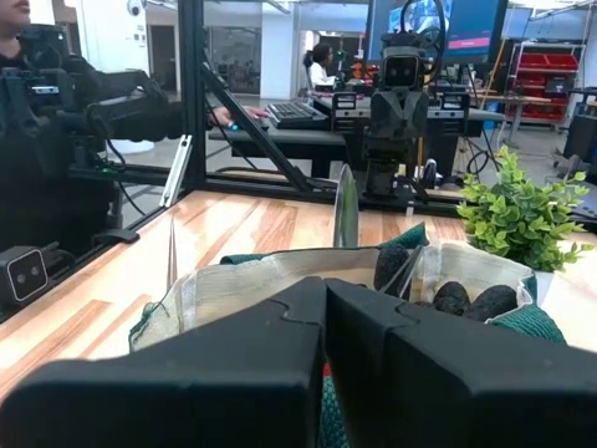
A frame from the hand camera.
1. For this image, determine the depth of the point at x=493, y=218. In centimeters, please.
38.4cm
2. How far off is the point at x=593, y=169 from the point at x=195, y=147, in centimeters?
530.3cm
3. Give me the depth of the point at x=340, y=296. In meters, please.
0.085m
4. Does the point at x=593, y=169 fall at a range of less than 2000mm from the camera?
no
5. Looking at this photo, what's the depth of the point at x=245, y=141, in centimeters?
99.1cm
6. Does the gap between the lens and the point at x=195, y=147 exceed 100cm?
no
